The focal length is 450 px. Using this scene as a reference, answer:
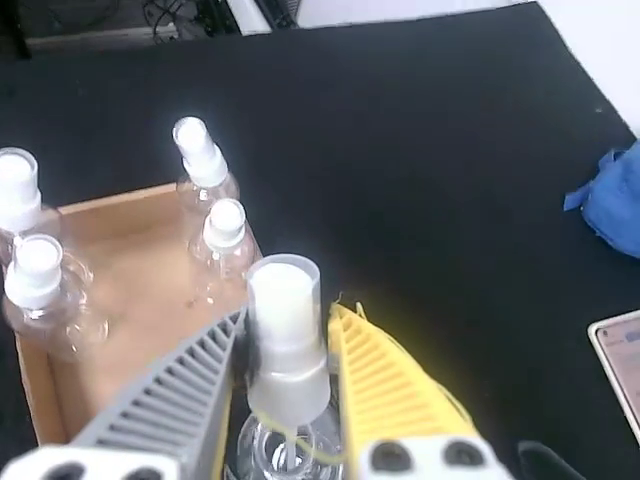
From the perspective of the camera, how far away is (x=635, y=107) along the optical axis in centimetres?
56.6

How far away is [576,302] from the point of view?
43.5 centimetres

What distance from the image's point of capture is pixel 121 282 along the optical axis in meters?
0.376

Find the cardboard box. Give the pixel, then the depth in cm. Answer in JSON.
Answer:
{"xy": [120, 259], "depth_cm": 38.4}

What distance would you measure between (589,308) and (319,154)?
0.299 m

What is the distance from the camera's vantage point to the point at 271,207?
42.4 centimetres

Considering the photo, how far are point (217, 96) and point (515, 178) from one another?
1.064 feet

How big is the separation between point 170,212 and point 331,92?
8.91 inches

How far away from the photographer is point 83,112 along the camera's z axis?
16.87 inches

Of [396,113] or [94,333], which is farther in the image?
[396,113]

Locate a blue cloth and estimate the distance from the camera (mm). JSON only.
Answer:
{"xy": [610, 195], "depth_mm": 461}

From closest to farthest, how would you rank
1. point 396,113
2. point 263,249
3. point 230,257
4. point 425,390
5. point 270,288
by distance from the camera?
point 425,390
point 270,288
point 230,257
point 263,249
point 396,113

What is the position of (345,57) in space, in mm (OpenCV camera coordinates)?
(42, -201, 521)

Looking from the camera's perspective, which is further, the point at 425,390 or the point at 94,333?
the point at 94,333

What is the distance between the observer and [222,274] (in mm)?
334

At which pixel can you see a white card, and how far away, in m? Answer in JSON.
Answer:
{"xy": [620, 345], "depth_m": 0.424}

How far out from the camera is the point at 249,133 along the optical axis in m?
0.458

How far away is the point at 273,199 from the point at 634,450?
38.6cm

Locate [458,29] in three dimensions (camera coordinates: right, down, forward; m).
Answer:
(0.191, -0.259, 0.582)

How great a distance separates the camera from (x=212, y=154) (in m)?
0.272
